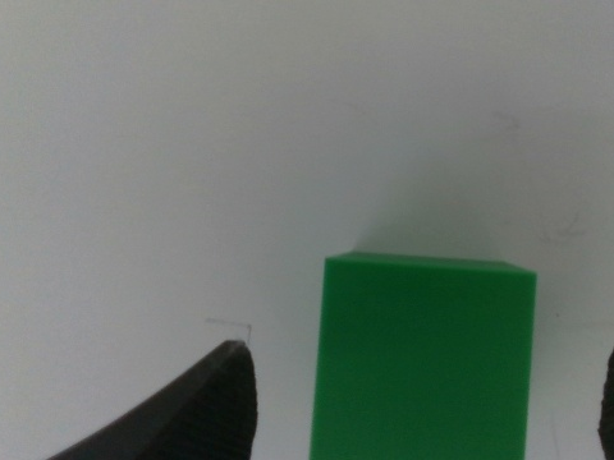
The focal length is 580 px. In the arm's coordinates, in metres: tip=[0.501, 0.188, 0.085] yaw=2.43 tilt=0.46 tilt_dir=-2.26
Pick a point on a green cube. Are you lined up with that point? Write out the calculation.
Green cube: pixel (425, 355)
Spot straight below the gripper: (423, 380)
Error right in the picture ≈ 0.000 m
Error up in the picture ≈ 0.005 m
Picture right, in the arm's axes = (cos(yaw), sin(yaw)) = (cos(2.43), sin(2.43)) = (-0.757, 0.653)
Picture up, in the arm's axes = (-sin(yaw), cos(yaw)) = (-0.653, -0.757)
Move = error right * picture right + error up * picture up = 0.000 * (-0.757, 0.653) + 0.005 * (-0.653, -0.757) = (-0.003, -0.004) m
Target = tip + move = (0.501, 0.188) + (-0.003, -0.004) = (0.498, 0.184) m
Distance to move = sqrt((-0.003)^2 + (-0.004)^2) = 0.005 m
Lined up (within 0.02 m)? 0.005 < 0.02, so yes
